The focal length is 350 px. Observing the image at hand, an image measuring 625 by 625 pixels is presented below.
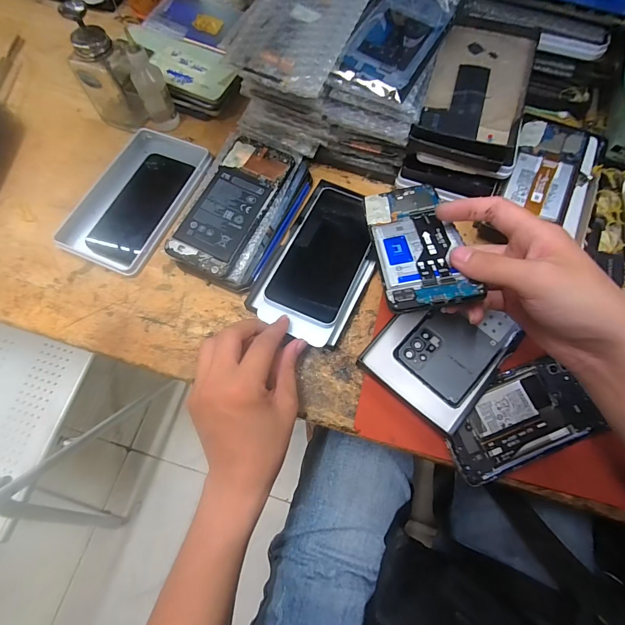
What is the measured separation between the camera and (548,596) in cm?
34.0

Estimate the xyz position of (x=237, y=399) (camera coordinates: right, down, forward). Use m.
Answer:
(-0.056, 0.065, 0.261)

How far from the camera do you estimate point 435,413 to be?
0.313 meters

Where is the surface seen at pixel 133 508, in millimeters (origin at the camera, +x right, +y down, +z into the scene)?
(-466, 512, 916)

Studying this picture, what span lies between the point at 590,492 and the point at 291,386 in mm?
276

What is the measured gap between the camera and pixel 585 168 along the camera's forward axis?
0.384 metres

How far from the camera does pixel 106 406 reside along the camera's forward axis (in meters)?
1.001

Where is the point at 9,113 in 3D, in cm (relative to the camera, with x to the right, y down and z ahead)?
(-37.4, -24.5, 43.3)

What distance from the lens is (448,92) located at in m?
0.366

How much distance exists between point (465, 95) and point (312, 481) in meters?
0.458

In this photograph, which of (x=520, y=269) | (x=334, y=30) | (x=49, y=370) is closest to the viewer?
(x=520, y=269)

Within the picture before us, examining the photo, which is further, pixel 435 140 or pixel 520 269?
pixel 435 140

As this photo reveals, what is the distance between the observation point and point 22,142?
1.400 feet

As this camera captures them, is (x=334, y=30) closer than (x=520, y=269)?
No

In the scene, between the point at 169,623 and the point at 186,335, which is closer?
the point at 169,623

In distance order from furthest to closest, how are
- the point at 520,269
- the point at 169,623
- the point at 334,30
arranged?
the point at 334,30 → the point at 169,623 → the point at 520,269

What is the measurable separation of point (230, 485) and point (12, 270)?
32.9cm

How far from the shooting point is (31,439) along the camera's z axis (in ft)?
1.939

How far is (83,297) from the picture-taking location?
0.367m

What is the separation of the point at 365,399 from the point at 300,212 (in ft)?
0.706

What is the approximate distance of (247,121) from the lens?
39.7 cm

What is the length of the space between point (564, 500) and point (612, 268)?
0.773 feet

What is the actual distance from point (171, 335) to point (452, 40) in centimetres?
44.0
